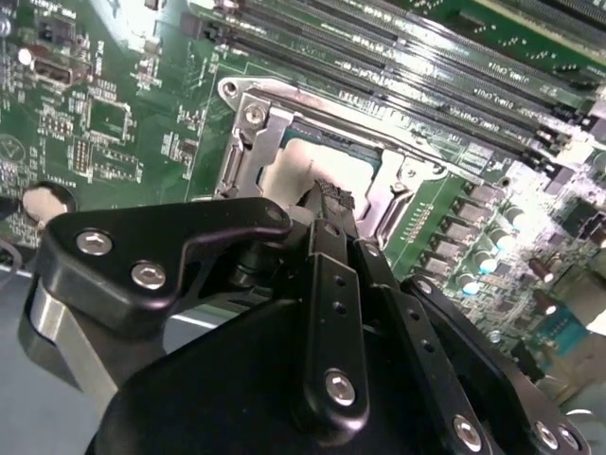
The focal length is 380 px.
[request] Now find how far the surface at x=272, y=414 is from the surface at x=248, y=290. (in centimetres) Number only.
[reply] 4.9
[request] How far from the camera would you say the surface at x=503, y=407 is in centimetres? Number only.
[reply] 8.6
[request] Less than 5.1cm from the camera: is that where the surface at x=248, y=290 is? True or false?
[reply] false
